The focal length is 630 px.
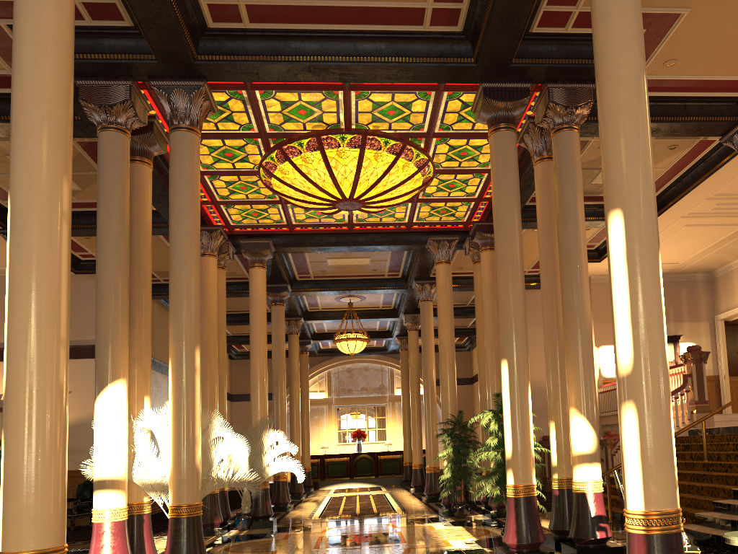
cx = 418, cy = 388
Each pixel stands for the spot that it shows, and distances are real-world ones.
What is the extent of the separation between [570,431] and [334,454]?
19068 millimetres

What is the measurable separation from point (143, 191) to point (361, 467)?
18.8 metres

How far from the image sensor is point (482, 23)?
22.5 ft

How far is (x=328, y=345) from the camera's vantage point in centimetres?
2799

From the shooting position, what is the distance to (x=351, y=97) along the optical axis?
8.47 m

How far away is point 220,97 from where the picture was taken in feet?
27.3

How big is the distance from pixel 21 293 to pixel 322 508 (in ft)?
42.2

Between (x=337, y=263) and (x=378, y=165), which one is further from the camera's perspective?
(x=337, y=263)

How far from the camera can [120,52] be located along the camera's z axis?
7007 mm

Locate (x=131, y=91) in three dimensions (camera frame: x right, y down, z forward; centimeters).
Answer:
(-342, -349, 736)

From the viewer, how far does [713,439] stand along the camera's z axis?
11.7m

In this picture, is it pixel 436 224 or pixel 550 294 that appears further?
pixel 436 224

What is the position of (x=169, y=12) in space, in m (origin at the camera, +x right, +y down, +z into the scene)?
(-2.55, -3.78, 6.30)

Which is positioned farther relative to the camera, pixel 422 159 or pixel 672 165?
pixel 672 165

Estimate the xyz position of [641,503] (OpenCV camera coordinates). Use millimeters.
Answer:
(1470, 749, 4107)

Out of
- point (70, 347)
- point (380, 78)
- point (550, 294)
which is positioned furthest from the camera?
point (70, 347)

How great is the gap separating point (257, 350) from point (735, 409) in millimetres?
14875

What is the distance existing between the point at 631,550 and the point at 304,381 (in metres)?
21.1

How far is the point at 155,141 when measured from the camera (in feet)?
27.2

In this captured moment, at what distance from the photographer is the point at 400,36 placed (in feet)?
23.7

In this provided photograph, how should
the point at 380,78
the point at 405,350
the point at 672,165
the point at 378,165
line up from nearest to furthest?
the point at 380,78 < the point at 378,165 < the point at 672,165 < the point at 405,350

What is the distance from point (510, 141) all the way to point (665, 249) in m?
10.2

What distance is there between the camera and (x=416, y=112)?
8.94 meters
